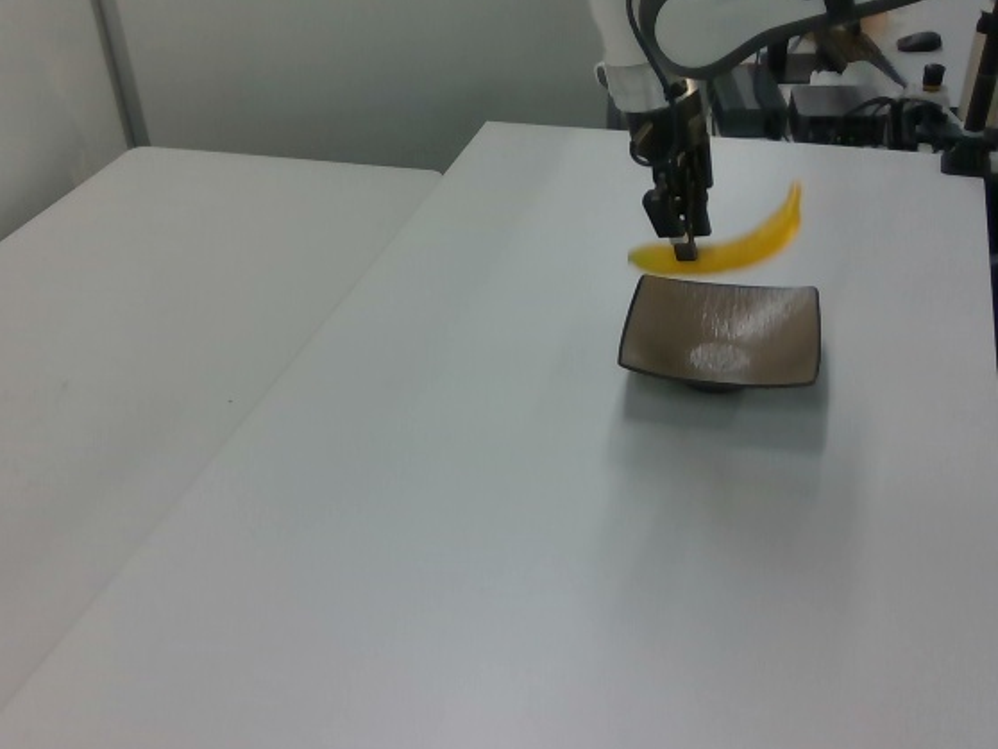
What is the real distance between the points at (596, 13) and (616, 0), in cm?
3.0
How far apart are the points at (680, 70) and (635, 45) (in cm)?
10.6
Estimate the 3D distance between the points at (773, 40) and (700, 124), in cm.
19.3
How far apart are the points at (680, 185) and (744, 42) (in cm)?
23.1
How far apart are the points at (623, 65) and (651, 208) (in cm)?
14.6
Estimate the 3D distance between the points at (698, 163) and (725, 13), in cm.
25.9
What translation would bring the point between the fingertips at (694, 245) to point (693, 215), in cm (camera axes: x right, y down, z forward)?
-0.1, -3.4, 0.2
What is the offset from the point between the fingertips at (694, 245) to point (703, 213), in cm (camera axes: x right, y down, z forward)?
0.8, -3.4, -0.5
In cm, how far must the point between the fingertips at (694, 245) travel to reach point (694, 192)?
5.8
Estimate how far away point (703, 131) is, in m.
1.095
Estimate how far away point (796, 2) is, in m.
0.870
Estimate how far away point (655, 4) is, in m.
0.914
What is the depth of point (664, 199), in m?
1.095
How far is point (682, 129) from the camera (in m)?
1.077
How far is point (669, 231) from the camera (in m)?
1.132
